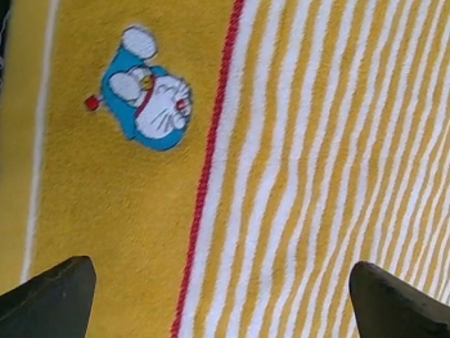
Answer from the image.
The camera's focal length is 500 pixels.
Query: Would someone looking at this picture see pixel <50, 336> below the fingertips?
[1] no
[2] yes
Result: 2
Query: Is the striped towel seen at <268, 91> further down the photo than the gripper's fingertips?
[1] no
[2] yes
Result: 1
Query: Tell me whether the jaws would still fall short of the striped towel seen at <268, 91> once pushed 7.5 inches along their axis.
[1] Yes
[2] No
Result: 2
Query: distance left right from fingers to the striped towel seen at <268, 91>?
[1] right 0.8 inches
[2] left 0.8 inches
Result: 1
